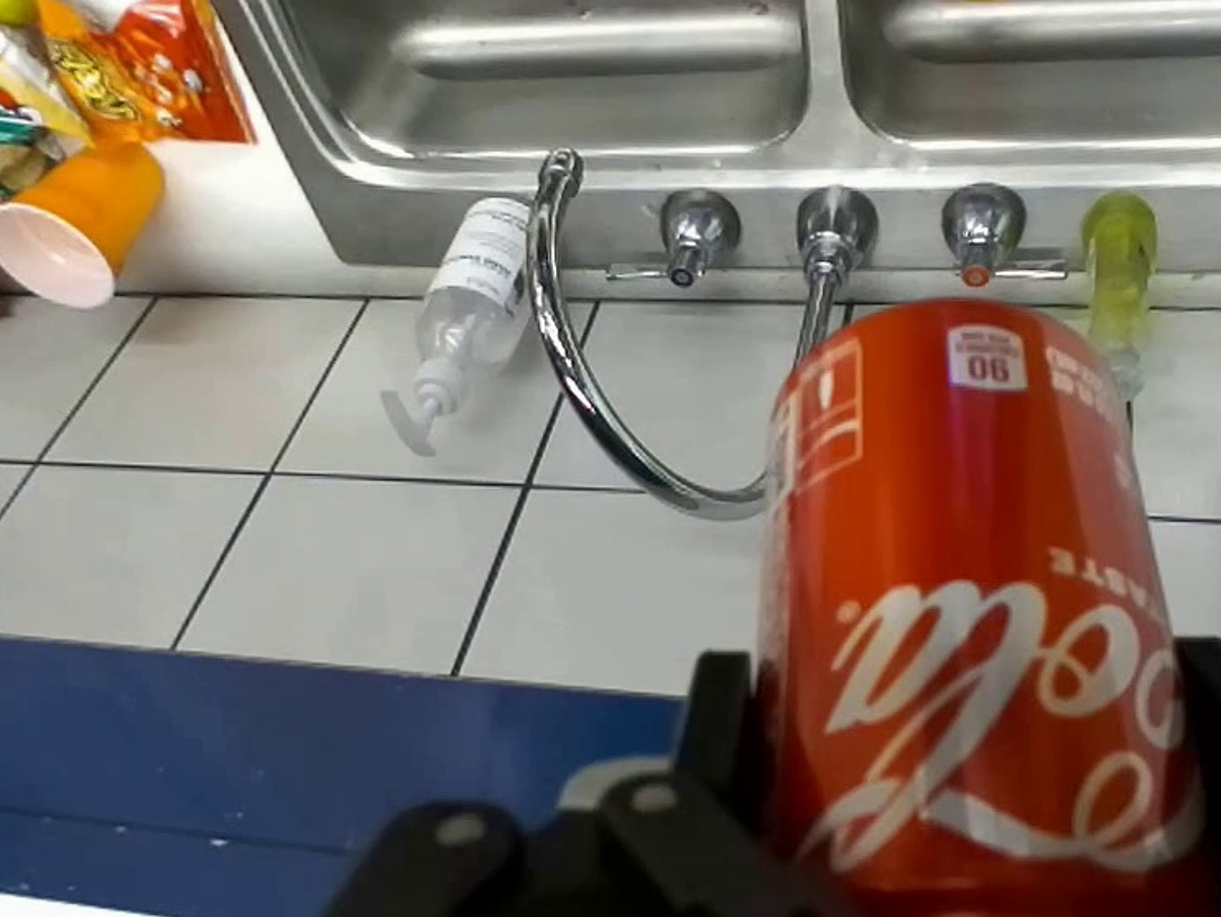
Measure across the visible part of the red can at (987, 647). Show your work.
True size ≈ 5.2 cm
Opposite edges: (759, 692), (1167, 612)
Apparent size = sqrt((1167 - 759)^2 + (692 - 612)^2) = 416 px
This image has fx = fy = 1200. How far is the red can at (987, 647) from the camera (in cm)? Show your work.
Depth = focal length * true size / apparent size = 1200 * 5.2 / 416 = 15.0 cm
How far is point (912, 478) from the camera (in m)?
0.15
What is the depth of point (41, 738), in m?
0.32
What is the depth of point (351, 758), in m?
0.30
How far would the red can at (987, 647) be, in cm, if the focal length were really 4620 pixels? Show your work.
Depth = focal length * true size / apparent size = 4620 * 5.2 / 416 = 57.8 cm
